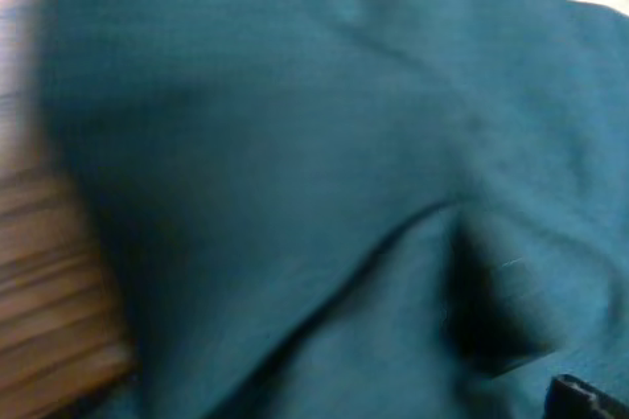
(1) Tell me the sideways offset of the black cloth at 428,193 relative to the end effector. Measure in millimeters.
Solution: 21 mm to the right
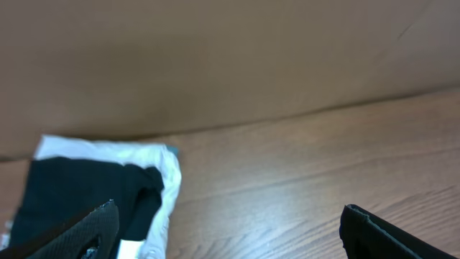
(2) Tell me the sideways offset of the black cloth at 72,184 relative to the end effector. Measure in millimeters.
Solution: 239 mm to the left
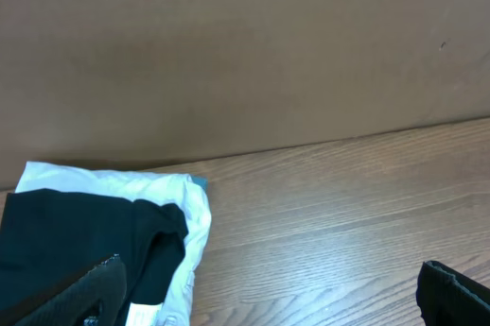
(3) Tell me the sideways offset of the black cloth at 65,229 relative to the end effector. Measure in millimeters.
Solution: 231 mm to the left
